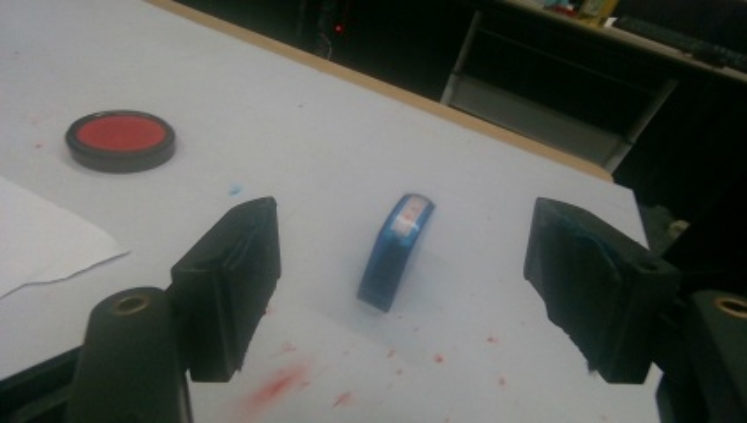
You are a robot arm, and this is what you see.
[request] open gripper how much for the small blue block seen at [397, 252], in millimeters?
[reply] About 20 mm, judging by the image.
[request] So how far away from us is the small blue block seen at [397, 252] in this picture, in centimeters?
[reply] That's 20.4 cm.
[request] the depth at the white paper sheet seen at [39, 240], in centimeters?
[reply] It's roughly 20.9 cm from the lens.
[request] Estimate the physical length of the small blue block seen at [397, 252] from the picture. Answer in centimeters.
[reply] That's around 6.8 cm.
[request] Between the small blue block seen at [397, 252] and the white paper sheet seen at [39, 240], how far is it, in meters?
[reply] 0.197 m or so.
